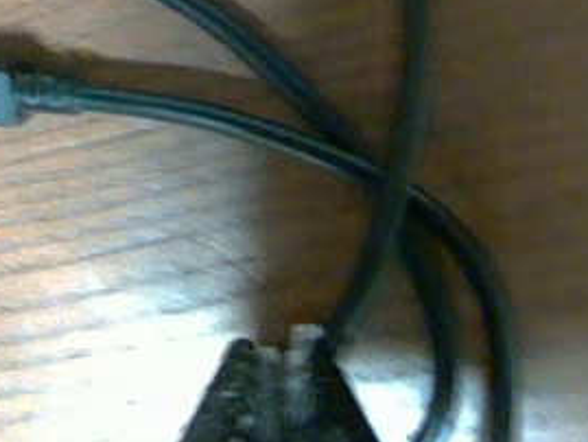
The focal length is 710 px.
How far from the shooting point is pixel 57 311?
12.4cm

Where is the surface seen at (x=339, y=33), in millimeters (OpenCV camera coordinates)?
(7, -28, 106)

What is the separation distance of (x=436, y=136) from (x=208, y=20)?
1.54 inches

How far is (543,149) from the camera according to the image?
0.105 m

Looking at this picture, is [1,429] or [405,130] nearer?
[405,130]

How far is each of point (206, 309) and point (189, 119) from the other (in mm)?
32

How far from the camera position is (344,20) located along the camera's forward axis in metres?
0.106

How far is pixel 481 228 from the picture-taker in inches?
4.28

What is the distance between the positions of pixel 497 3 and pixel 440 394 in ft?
0.197

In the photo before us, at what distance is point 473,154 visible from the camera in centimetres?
10.6

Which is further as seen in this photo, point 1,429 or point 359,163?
point 1,429

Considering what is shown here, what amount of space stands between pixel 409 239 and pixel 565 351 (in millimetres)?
28

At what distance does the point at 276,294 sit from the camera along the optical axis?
11.7cm

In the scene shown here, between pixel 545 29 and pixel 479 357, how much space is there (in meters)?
0.050

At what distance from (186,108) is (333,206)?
0.028 meters

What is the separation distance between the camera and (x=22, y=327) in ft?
0.414

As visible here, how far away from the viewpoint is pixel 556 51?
0.333ft

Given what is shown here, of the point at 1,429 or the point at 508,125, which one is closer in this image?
the point at 508,125

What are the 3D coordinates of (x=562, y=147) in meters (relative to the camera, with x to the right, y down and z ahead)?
(0.039, -0.011, 0.104)

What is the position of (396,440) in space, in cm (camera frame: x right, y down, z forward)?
(1.6, 3.5, 11.7)

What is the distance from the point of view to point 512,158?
10.6cm
